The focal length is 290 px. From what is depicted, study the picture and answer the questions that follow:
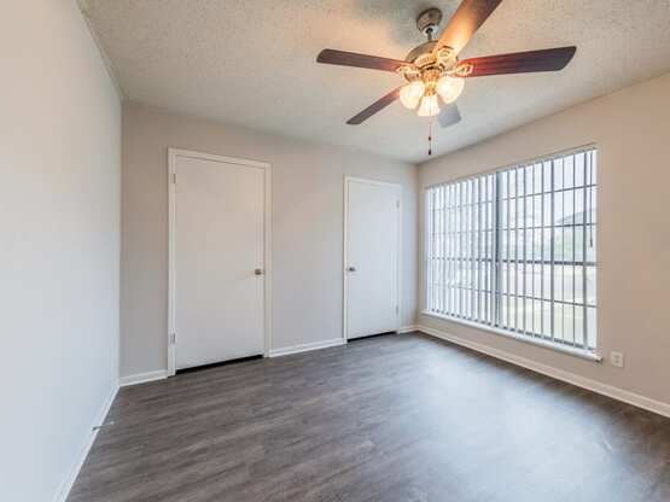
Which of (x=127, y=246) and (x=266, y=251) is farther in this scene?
(x=266, y=251)

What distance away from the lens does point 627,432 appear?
1.88 metres

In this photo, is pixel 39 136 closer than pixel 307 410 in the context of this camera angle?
Yes

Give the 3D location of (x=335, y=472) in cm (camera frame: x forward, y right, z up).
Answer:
(151, 0, -115)

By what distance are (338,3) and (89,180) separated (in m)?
1.71

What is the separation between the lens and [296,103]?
249cm

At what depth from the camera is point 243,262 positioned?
117 inches

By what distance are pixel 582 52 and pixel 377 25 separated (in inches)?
52.9

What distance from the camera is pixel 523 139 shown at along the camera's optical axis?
2951 mm

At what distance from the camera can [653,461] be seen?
5.34ft

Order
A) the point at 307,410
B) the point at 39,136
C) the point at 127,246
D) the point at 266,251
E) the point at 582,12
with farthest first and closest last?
1. the point at 266,251
2. the point at 127,246
3. the point at 307,410
4. the point at 582,12
5. the point at 39,136

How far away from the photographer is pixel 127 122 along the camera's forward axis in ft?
8.18

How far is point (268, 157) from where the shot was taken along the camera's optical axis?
3105 mm

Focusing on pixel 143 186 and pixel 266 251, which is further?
pixel 266 251

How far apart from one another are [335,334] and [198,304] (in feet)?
5.20

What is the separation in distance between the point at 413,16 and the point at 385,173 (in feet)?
7.78

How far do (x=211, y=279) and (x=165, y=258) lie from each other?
443mm

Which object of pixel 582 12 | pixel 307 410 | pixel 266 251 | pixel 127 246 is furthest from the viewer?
pixel 266 251

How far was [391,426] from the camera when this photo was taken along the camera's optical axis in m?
1.91

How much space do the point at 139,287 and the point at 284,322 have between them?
1.42 meters

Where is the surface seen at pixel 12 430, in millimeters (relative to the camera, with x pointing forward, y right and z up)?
(940, -1067, -593)

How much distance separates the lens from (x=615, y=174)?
2.36 m

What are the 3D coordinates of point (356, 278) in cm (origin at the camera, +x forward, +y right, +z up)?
(370, 27, -35)
